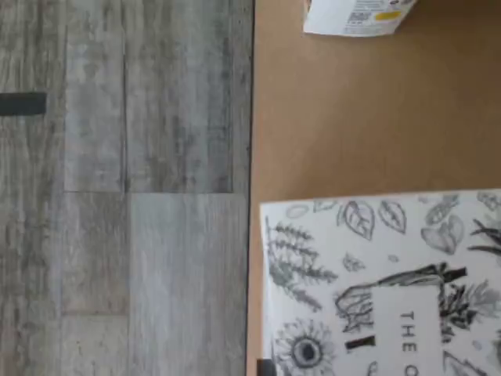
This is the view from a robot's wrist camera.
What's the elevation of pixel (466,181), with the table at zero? 0.0 centimetres
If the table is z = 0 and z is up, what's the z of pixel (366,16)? 3.5 centimetres
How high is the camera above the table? 30.4 centimetres
